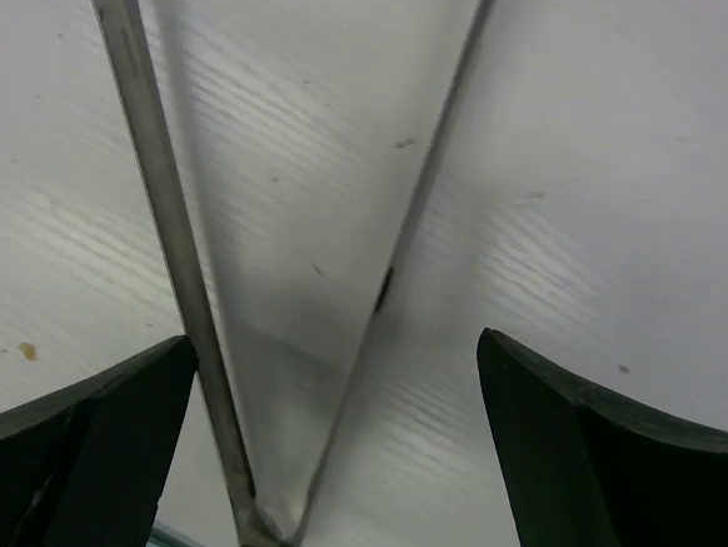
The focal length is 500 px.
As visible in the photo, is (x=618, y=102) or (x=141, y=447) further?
(x=618, y=102)

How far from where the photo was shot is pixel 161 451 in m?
0.121

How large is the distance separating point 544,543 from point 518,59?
0.129m

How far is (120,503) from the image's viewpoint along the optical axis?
10.0cm

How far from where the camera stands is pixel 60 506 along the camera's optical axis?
0.260 ft

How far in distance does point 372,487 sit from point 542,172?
4.92 inches

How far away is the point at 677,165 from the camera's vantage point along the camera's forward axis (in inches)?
6.03

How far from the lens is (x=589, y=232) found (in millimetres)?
158

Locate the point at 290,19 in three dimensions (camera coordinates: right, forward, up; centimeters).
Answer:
(-2.2, 14.9, 7.7)

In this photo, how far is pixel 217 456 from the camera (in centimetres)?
18.1

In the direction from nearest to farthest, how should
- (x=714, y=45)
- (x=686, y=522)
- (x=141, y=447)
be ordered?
(x=686, y=522)
(x=141, y=447)
(x=714, y=45)

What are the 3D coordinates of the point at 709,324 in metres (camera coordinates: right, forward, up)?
(0.113, 0.163, -0.017)

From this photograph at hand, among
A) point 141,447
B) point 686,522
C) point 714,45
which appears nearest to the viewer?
point 686,522

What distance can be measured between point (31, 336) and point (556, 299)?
0.185 metres

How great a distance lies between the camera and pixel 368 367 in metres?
0.171

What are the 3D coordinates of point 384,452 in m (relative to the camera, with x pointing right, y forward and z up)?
(0.007, 0.178, -0.065)

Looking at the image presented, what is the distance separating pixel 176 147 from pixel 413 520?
0.514 ft

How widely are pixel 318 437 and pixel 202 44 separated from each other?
0.450 feet

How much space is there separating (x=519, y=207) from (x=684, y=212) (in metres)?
0.051

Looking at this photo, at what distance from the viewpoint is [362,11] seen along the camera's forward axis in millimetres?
148

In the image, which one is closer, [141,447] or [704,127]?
[141,447]

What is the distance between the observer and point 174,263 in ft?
0.546
